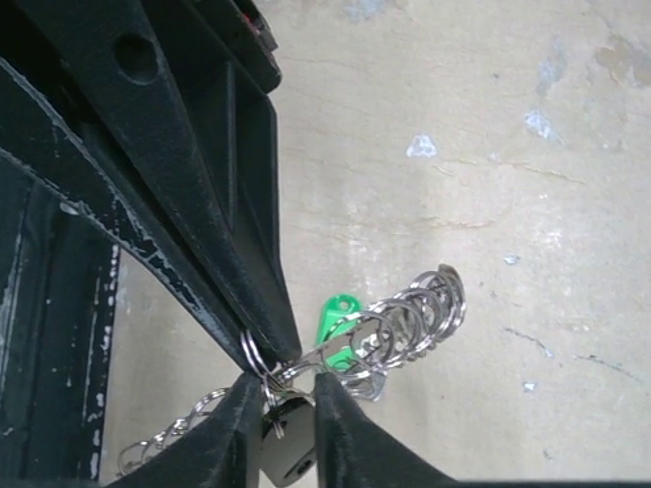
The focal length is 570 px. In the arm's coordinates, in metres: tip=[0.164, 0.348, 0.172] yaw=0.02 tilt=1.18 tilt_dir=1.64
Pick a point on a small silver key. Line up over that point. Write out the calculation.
Small silver key: at (286, 445)
Spot straight below the gripper: (321, 437)
Error right in the image ≈ -0.001 m
Error up in the image ≈ -0.016 m
Image right, in the arm's axes = (cos(yaw), sin(yaw)) = (cos(0.02), sin(0.02)) = (1.000, 0.020)
Image up, in the arm's axes = (-sin(yaw), cos(yaw)) = (-0.020, 1.000)
Move = error right * image right + error up * image up = -0.001 * (1.000, 0.020) + (-0.016) * (-0.020, 1.000) = (-0.001, -0.016) m
Goal = tip + move = (0.164, 0.348) + (-0.001, -0.016) = (0.163, 0.332) m
Distance to move = sqrt((-0.001)^2 + (-0.016)^2) = 0.016 m
Lined up before moving (within 0.02 m)? 0.016 < 0.02, so yes
